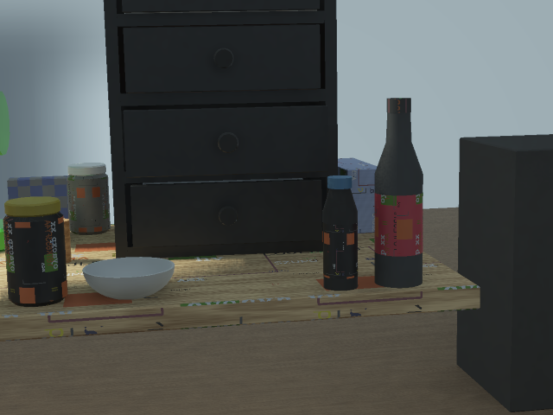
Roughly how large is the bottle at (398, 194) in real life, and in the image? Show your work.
Physical size ≈ 23.1 cm
Edges: (398, 98), (398, 287)
Size in the image = 287 - 98 = 189 px
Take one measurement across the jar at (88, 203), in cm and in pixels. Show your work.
Physical size ≈ 11.7 cm
Edges: (86, 162), (90, 234)
Size in the image = √((90 - 86)² + (234 - 162)²) = 72 px
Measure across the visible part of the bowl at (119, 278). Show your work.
Physical size ≈ 9.9 cm
Edges: (85, 278), (169, 278)
Size in the image = 169 - 85 = 84 px
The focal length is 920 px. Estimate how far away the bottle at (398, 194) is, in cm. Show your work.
Distance = focal length × physical size / size in the image = 920 × 23.1 / 189 = 112.4 cm
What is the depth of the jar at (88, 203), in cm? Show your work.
Distance = focal length × physical size / size in the image = 920 × 11.7 / 72 = 149.5 cm
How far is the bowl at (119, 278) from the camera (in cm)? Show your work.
Distance = focal length × physical size / size in the image = 920 × 9.9 / 84 = 108.4 cm
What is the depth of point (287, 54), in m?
1.29
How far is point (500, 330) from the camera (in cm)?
268.9
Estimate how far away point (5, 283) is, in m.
1.20
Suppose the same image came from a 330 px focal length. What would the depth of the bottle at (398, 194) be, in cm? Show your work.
Distance = focal length × physical size / size in the image = 330 × 23.1 / 189 = 40.3 cm
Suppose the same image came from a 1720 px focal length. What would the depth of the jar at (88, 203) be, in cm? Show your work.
Distance = focal length × physical size / size in the image = 1720 × 11.7 / 72 = 279.5 cm
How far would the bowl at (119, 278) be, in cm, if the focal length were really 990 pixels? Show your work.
Distance = focal length × physical size / size in the image = 990 × 9.9 / 84 = 116.7 cm
